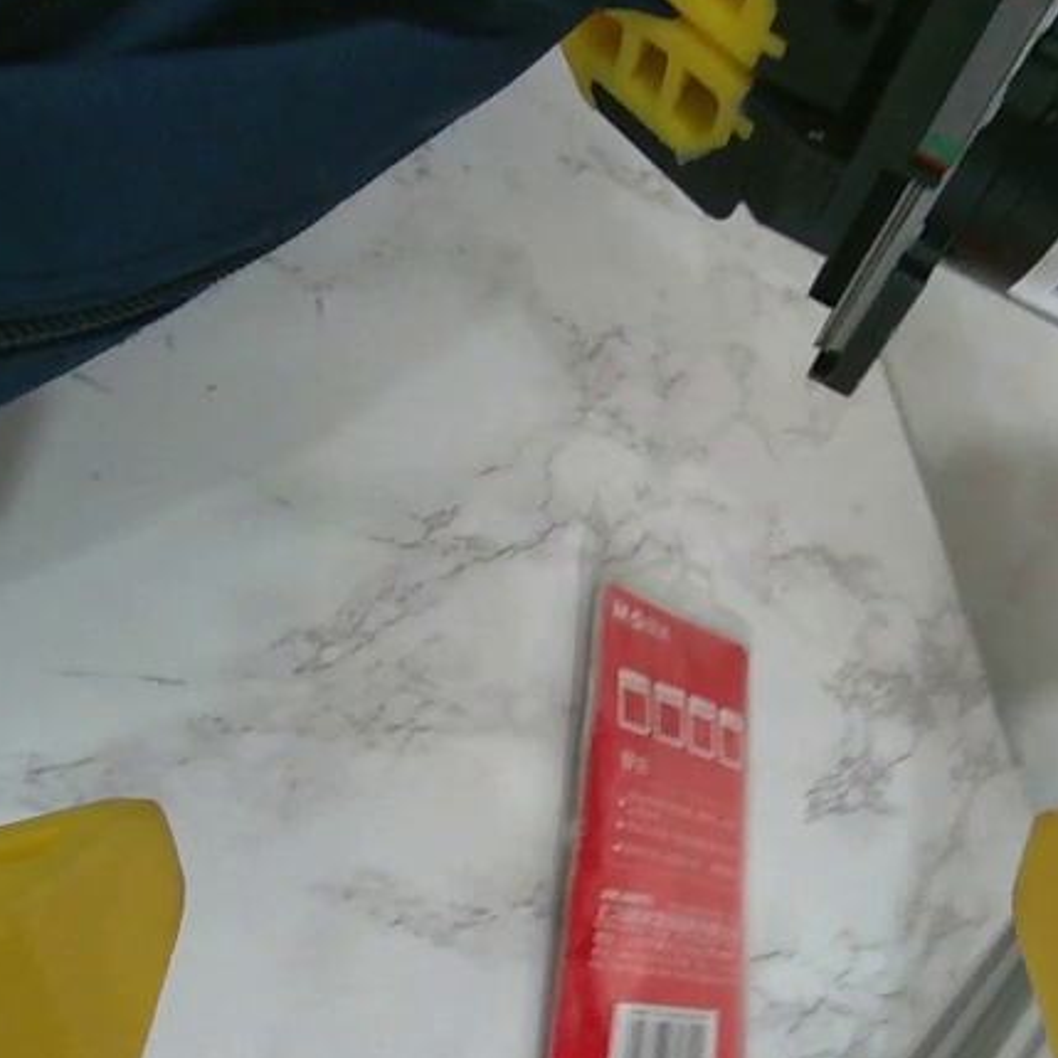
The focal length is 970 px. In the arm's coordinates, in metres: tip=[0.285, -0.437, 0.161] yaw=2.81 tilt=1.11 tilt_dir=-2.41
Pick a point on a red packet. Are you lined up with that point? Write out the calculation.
Red packet: at (654, 930)
Spot straight below the gripper: (89, 890)
Offset right in the image ≈ 0.156 m
Offset up in the image ≈ -0.004 m
Image right, in the arm's axes = (cos(yaw), sin(yaw)) = (cos(2.81), sin(2.81)) = (-0.946, 0.326)
Image up, in the arm's axes = (-sin(yaw), cos(yaw)) = (-0.326, -0.946)
Move = offset right × image right + offset up × image up = 0.156 × (-0.946, 0.326) + (-0.004) × (-0.326, -0.946) = (-0.146, 0.055) m
Goal = tip + move = (0.285, -0.437) + (-0.146, 0.055) = (0.139, -0.382) m
Length of the move = √((-0.146)² + 0.055²) = 0.156 m
Lined up (within 0.02 m)? 0.156 ≥ 0.02, so no
